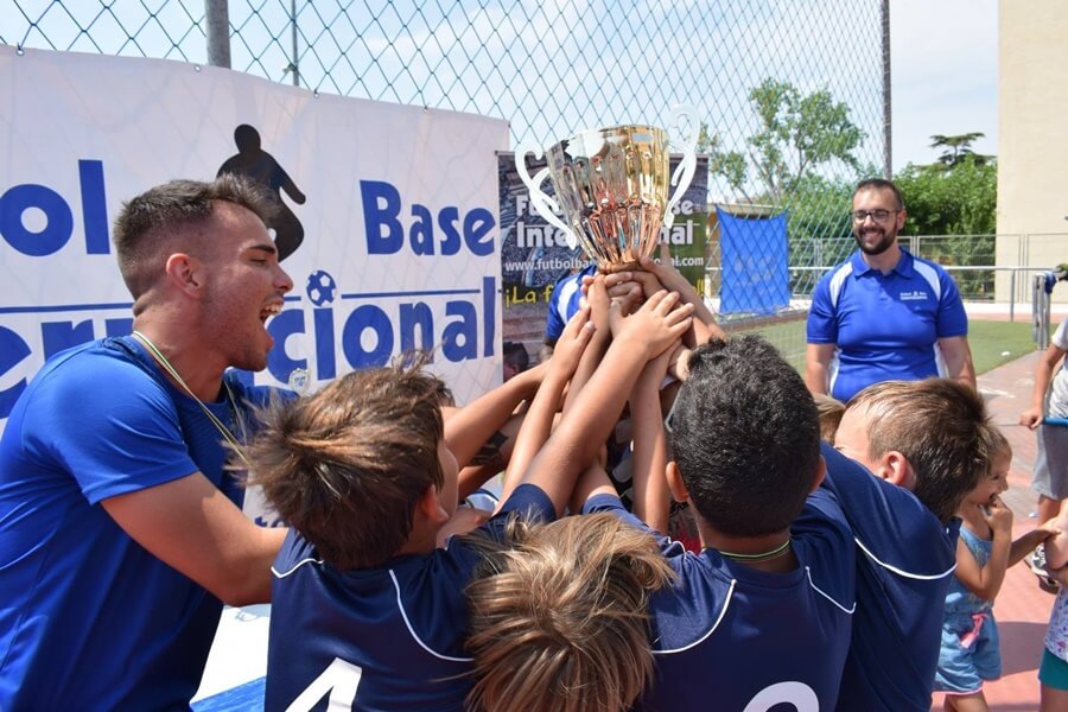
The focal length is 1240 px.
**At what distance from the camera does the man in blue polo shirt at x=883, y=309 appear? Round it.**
Close to 14 feet.

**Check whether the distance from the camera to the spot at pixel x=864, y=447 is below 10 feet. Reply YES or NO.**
YES

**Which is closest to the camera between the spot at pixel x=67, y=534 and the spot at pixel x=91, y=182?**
The spot at pixel x=67, y=534 is in front.

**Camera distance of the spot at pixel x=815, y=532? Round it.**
Roughly 6 feet.

